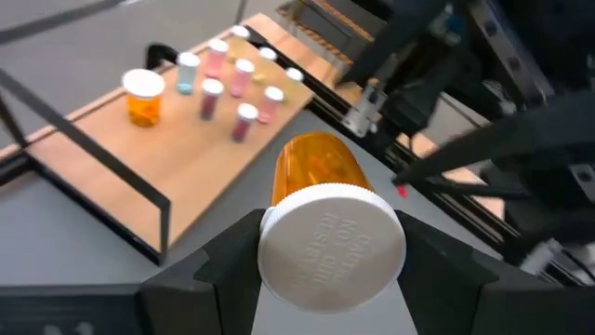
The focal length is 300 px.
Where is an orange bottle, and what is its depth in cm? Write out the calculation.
Pixel: (143, 98)
Opposite edges: (143, 69), (143, 126)
Span in pixels = 126 - 69 = 57 px
Actual span ~ 7.4 cm
Depth = focal length * actual span / span in pixels = 300 * 7.4 / 57 = 38.9 cm
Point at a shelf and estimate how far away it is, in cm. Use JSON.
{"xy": [186, 163], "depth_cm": 40.7}
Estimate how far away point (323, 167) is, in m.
0.108
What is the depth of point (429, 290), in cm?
7.7
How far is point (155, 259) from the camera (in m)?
0.359
